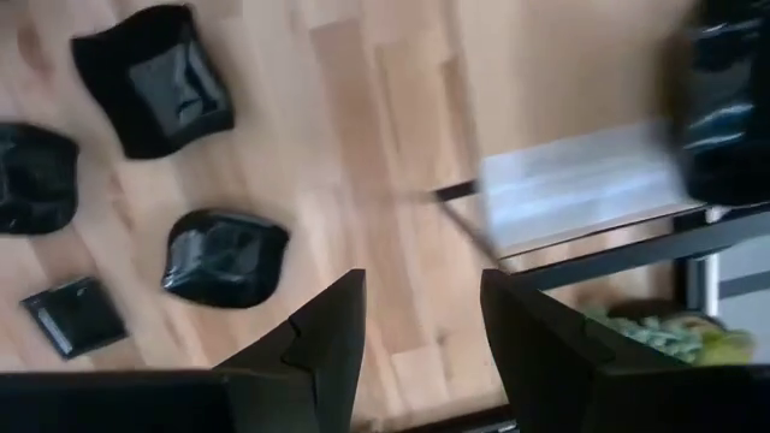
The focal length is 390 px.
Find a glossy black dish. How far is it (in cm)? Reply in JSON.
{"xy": [39, 154], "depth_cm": 27.4}
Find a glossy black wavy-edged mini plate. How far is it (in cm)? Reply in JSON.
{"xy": [142, 61], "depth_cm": 25.3}
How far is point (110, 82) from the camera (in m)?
0.256
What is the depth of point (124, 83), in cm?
25.6
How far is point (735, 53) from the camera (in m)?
0.151
